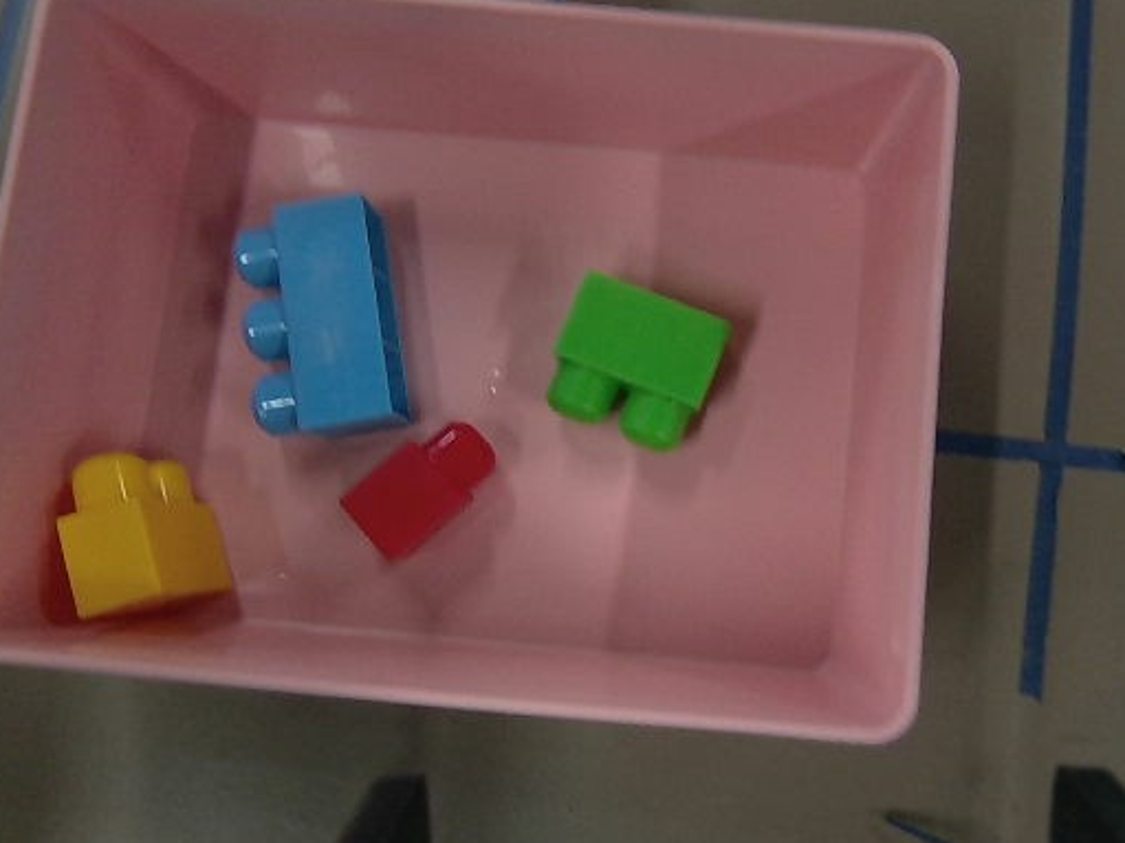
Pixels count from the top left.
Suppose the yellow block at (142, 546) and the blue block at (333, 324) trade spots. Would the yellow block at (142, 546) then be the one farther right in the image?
yes
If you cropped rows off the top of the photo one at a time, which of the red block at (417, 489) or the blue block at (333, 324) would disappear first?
the blue block
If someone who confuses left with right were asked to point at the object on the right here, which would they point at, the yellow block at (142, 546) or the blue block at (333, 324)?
the yellow block
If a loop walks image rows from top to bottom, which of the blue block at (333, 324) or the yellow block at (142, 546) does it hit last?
the yellow block
